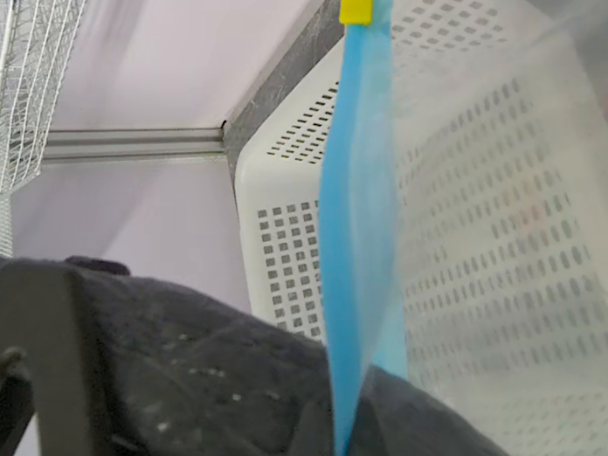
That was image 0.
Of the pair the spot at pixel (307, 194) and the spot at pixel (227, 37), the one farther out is the spot at pixel (227, 37).
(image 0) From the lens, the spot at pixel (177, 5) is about 60 cm away.
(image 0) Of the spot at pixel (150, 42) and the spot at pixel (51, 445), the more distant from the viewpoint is the spot at pixel (150, 42).
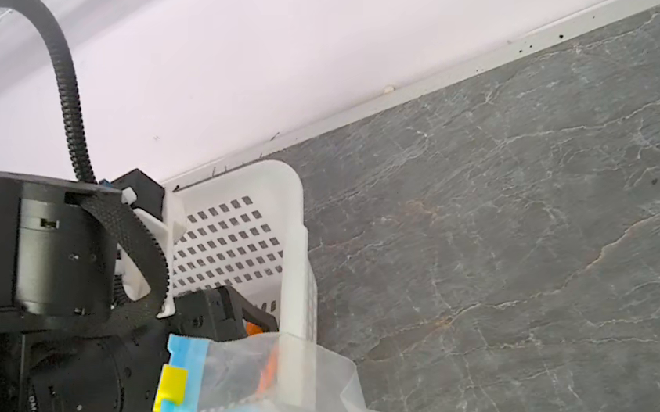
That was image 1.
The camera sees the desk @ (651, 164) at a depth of 37 cm.
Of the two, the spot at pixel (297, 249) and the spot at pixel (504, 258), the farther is the spot at pixel (504, 258).
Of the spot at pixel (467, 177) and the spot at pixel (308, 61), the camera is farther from the spot at pixel (308, 61).
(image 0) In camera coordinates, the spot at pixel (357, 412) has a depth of 9 cm.
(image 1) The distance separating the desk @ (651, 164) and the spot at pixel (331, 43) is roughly 27 cm.
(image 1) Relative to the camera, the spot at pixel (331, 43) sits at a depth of 50 cm.
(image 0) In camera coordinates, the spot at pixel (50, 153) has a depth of 79 cm.
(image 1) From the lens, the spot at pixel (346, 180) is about 48 cm away.
